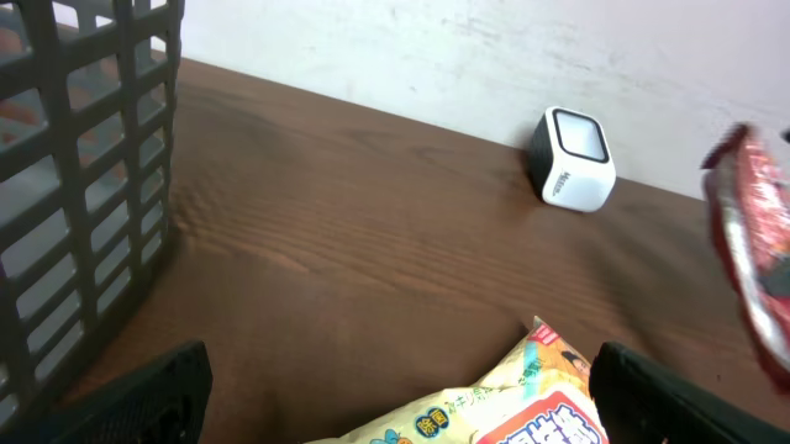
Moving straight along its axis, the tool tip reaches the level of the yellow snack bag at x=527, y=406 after 8.4 centimetres.
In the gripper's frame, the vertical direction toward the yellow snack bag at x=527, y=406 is down.
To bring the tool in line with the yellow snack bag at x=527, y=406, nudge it right.
